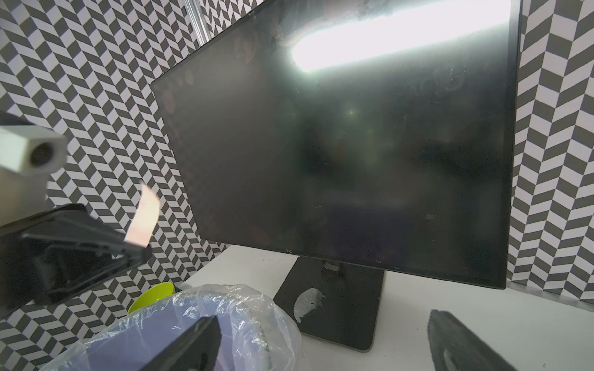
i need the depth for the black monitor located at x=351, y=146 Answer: About 27.4 cm
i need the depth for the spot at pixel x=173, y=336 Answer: About 24.2 cm
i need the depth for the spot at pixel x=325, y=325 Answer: About 42.8 cm
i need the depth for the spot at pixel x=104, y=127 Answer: About 54.2 cm
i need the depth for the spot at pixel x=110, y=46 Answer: About 54.0 cm
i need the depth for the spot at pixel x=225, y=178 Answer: About 42.8 cm
